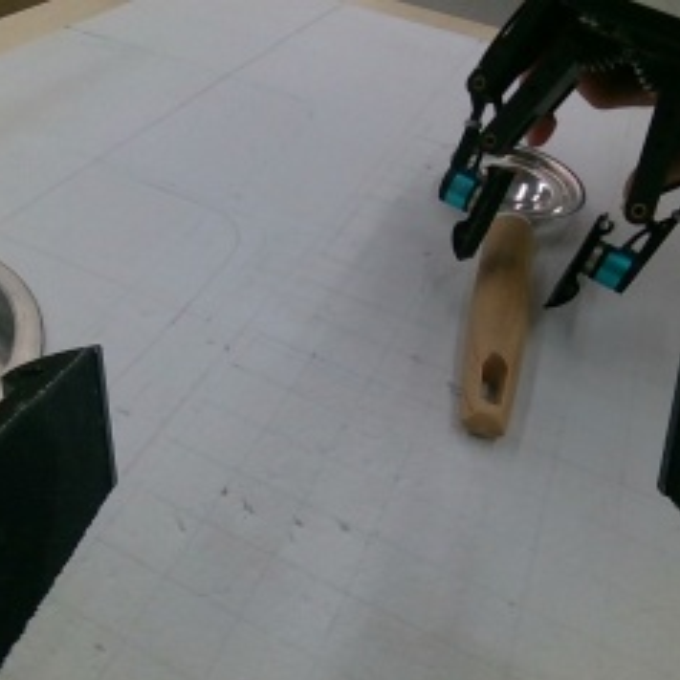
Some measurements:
(1) Edge to edge, how wide is the handle at (503, 271) (inches)? Use a full sentence.
Solution: For the handle at (503, 271), the width is 0.9 inches.
